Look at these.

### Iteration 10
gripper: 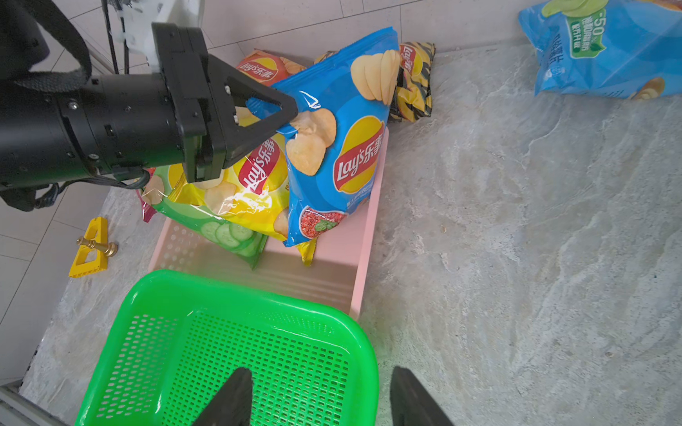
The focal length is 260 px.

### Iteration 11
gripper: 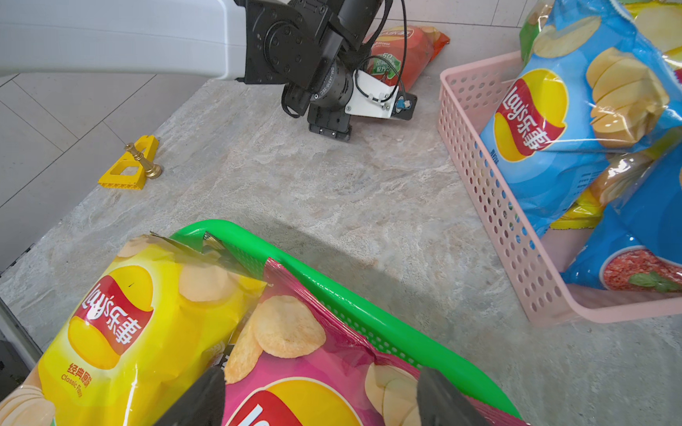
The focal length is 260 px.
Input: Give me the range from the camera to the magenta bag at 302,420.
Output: 151mm.
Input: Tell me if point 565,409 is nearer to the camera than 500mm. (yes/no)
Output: Yes.
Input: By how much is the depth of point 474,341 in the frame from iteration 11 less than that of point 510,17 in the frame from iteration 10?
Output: 169mm.
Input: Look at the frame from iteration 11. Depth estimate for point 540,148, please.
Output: 257mm.
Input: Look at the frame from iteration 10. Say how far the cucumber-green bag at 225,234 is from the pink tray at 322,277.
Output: 159mm.
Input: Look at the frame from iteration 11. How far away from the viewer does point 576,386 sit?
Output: 258mm.
